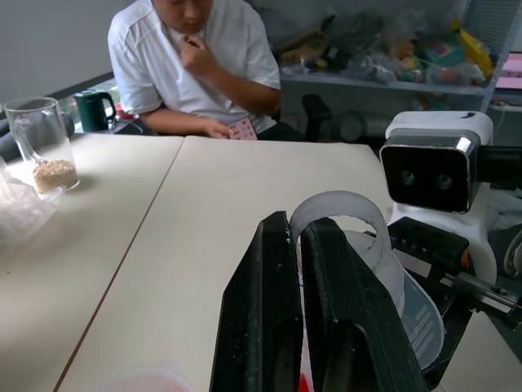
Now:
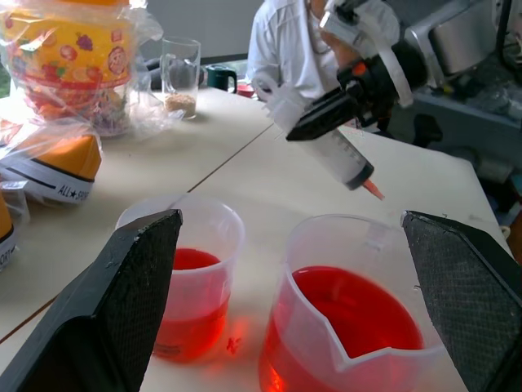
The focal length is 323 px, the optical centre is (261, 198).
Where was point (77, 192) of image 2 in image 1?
out of view
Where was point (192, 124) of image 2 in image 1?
[79, 194]
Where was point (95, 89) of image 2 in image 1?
out of view
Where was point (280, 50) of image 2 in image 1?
[149, 68]
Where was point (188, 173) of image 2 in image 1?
[94, 269]
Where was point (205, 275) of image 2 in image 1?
out of view
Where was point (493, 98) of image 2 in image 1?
[361, 66]
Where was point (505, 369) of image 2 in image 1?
on the gripper
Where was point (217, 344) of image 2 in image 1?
out of view
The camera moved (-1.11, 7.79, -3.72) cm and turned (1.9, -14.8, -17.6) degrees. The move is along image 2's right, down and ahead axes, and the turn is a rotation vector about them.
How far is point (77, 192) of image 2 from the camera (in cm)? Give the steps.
In image 1: out of view, so can't triangulate
Depth by eye ≈ 30.4 cm
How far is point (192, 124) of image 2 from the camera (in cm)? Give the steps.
In image 1: (79, 194)
Lens distortion: small
Corrected for the turn = (79, 194) rotated by (-1.9, 14.8, 17.6) degrees = (183, 167)
Disparity in y = 167 - 124 = 43 px
Pixels from centre = 167 - 198 = -31 px
Depth = (focal length · move down - pixels from centre · move ahead) / disparity = (323 · 7.79 - (-31) · (-3.72)) / 43 = (2516.17 - 115.32) / 43 = 2400.85 / 43 = 55.8 cm
